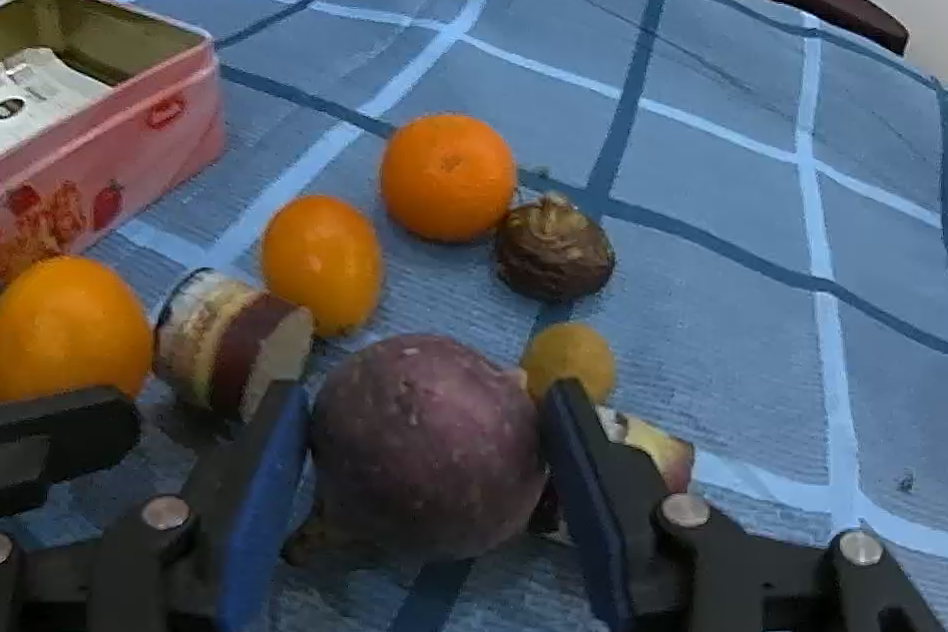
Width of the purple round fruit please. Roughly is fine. Approx. 43 millimetres
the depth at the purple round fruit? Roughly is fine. Approx. 102 millimetres
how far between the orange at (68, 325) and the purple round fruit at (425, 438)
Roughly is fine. Approx. 68 millimetres
